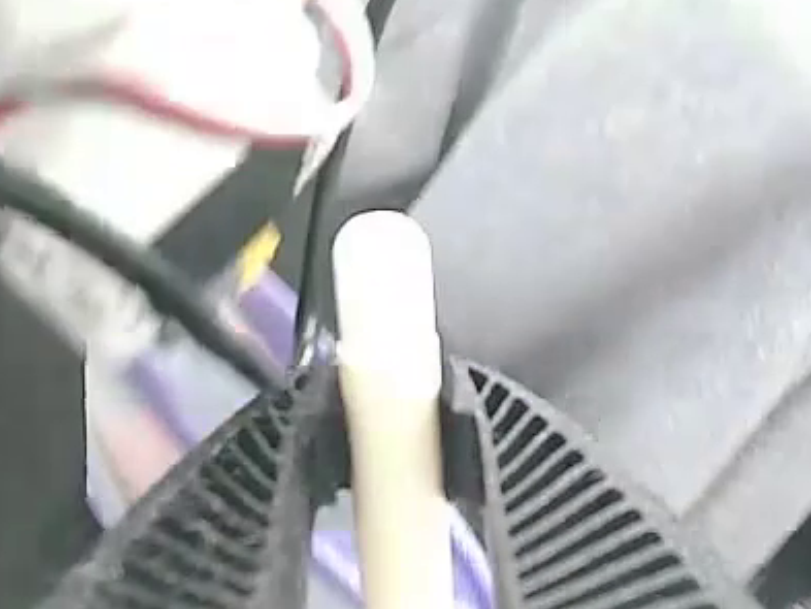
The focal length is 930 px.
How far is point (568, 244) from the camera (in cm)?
60.2
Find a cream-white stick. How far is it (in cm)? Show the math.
Location: (395, 475)
Endpoints: (353, 490), (442, 485)
Size in pixels = √((442 - 353)² + (490 - 485)²) = 89 px
Physical size ≈ 1.2 cm
Distance = focal length × physical size / size in pixels = 930 × 1.2 / 89 = 12.5 cm
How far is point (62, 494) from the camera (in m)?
0.301
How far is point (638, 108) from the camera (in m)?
0.593
